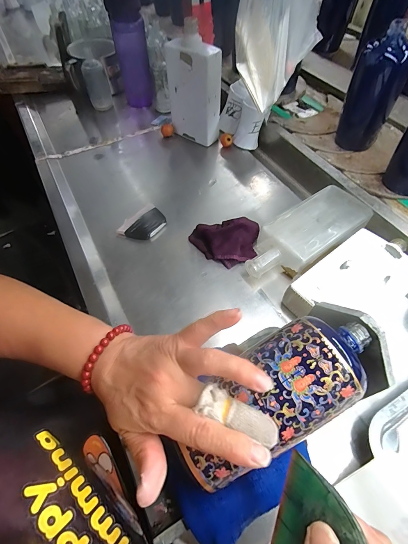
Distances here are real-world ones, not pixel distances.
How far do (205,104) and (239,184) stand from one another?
17.1 centimetres

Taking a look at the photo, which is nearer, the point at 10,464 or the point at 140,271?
the point at 10,464

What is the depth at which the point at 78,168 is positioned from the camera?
0.616 m

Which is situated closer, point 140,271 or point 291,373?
point 291,373

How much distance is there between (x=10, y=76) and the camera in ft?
2.535

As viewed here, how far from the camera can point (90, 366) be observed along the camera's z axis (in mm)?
240

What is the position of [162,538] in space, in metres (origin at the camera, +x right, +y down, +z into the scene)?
(-0.036, 0.231, 0.243)

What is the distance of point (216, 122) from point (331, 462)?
61.6 centimetres

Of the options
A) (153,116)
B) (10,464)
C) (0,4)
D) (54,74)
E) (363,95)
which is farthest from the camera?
(0,4)

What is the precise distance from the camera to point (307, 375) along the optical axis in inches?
8.63

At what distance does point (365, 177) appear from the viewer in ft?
1.732

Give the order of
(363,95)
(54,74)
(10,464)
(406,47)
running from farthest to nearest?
(54,74)
(363,95)
(406,47)
(10,464)

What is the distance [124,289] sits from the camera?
16.52 inches

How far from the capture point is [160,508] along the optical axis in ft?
0.887

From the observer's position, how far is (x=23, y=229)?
39.27 inches

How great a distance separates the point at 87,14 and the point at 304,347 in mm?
1091

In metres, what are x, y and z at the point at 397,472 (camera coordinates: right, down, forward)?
(0.190, 0.196, 0.275)

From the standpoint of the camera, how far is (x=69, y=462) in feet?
0.759

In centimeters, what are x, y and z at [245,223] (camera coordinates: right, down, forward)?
(6.7, -7.9, 45.4)

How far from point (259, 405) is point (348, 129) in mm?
571

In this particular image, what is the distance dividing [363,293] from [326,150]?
1.147 feet

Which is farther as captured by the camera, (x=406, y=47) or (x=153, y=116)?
(x=153, y=116)

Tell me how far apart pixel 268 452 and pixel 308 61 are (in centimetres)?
92.0
